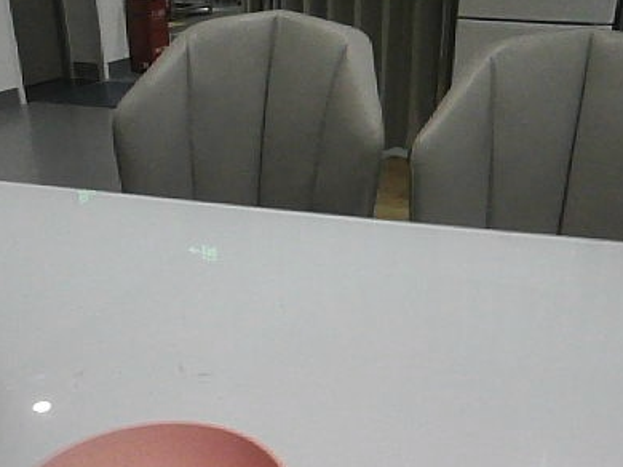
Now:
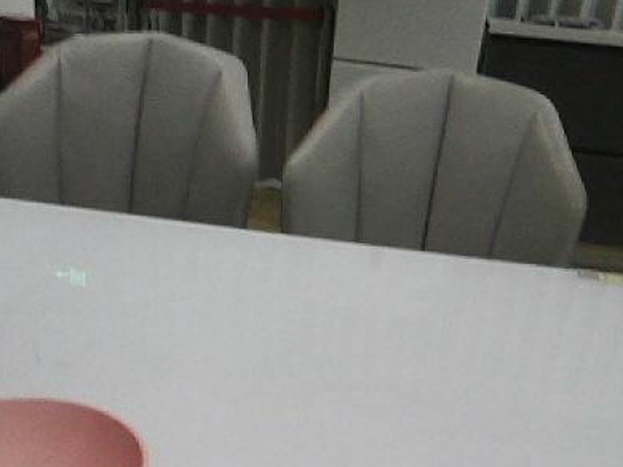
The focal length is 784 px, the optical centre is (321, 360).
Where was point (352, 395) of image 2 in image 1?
[495, 405]
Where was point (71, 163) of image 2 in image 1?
[201, 151]
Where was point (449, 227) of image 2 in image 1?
[590, 202]
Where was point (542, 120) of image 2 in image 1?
out of view
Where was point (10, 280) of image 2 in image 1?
[151, 284]
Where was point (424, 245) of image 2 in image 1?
[560, 224]
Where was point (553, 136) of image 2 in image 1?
out of view
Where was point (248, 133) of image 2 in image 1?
[374, 111]
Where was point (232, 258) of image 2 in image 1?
[363, 251]
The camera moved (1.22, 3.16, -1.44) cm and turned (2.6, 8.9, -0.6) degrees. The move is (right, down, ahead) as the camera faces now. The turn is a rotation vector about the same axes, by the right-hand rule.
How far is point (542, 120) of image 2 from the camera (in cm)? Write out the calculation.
In image 1: out of view, so can't triangulate
Depth by eye ≈ 123.3 cm
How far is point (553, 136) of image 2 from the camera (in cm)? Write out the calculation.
In image 1: out of view, so can't triangulate
Depth by eye ≈ 121.4 cm
